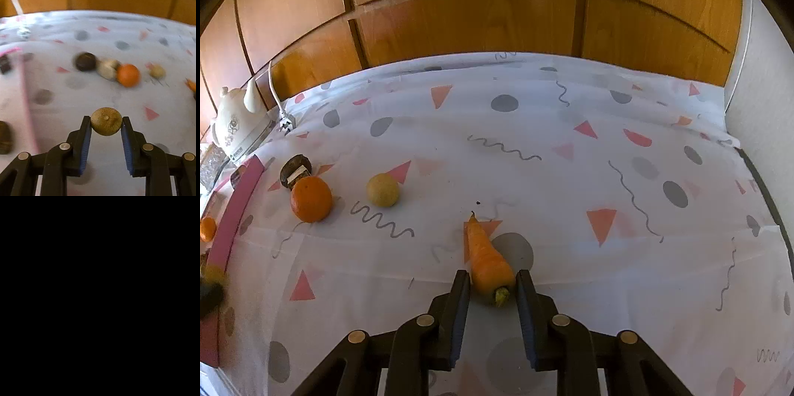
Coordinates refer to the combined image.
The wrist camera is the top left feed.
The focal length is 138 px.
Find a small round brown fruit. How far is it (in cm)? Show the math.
Location: (105, 122)
Endpoints: (90, 121), (122, 121)
Span in the image = 122 - 90 = 32 px
True span ≈ 2.6 cm
Distance = focal length * true span / span in the image = 138 * 2.6 / 32 = 11.2 cm
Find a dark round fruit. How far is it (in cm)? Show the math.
Location: (85, 61)
Endpoints: (73, 62), (96, 62)
Span in the image = 96 - 73 = 23 px
True span ≈ 4.1 cm
Distance = focal length * true span / span in the image = 138 * 4.1 / 23 = 24.6 cm
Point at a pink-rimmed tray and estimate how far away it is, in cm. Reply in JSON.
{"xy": [7, 92], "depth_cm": 18.5}
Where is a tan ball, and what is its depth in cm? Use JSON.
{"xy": [157, 71], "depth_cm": 25.1}
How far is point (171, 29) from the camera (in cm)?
43.7
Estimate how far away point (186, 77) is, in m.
0.274
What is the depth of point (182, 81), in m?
0.261
